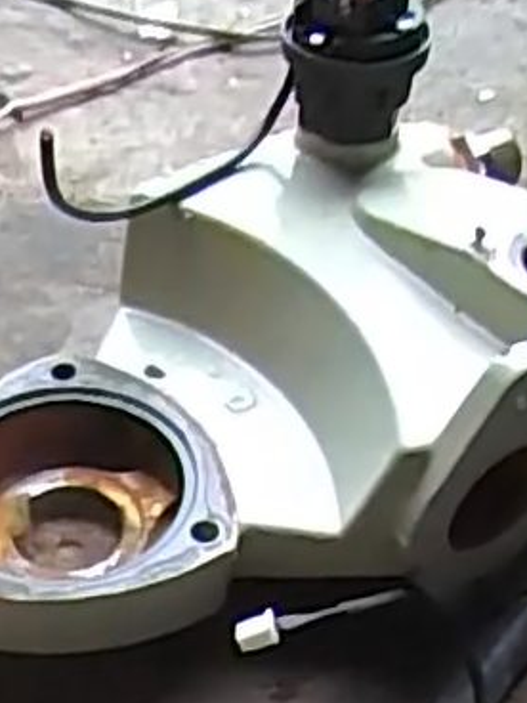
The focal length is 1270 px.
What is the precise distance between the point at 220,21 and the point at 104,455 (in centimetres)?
28.4

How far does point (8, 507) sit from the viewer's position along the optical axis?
1.041ft

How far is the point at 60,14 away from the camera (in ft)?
1.840

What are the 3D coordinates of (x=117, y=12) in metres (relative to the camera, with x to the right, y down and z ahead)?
(-0.063, -0.145, 0.561)

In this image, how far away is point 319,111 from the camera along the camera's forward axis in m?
0.347

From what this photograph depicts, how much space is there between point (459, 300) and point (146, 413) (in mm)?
84

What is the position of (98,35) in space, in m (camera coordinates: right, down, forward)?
(-0.071, -0.133, 0.553)

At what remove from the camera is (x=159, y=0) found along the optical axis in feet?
1.850

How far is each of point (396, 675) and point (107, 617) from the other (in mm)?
74

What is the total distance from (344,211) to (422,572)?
0.335ft

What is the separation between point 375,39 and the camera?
33.0cm

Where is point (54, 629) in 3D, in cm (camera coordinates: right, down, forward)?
(-4.8, 6.4, 28.7)

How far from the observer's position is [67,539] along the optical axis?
0.326 meters

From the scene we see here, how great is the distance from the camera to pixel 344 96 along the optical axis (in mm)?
338

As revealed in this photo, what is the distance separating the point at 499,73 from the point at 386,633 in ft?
1.000

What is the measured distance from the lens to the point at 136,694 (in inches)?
11.87

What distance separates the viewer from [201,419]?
32.6cm
